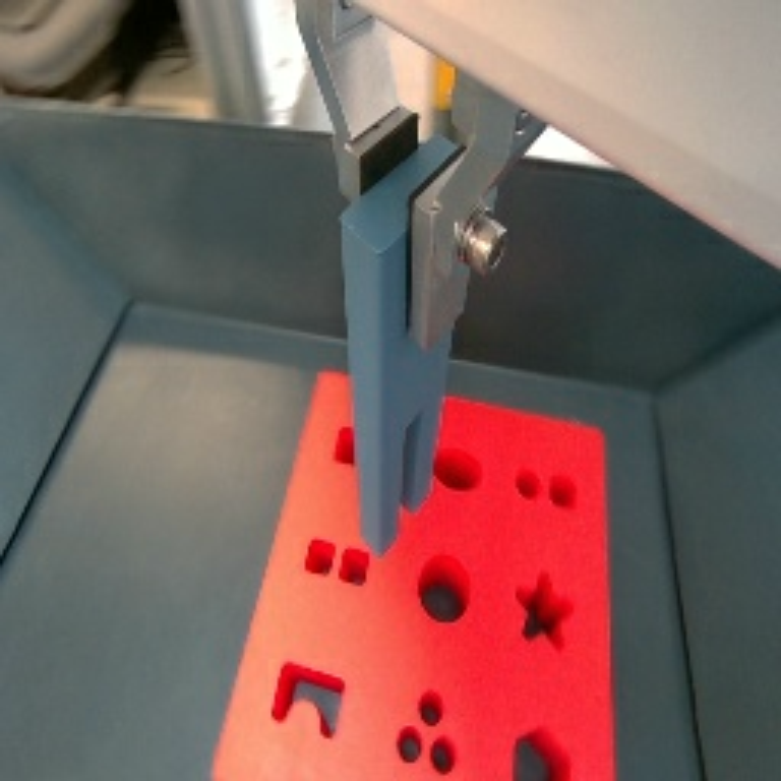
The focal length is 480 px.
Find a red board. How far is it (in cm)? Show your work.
Pixel: (477, 648)
Endpoints: (266, 578), (605, 578)
Span in pixels = 605 − 266 = 339 px
True span ≈ 22.8 cm
Distance = focal length × true span / span in pixels = 480 × 22.8 / 339 = 32.3 cm
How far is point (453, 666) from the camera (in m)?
0.30
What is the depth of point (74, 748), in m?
0.33
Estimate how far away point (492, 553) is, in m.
0.33
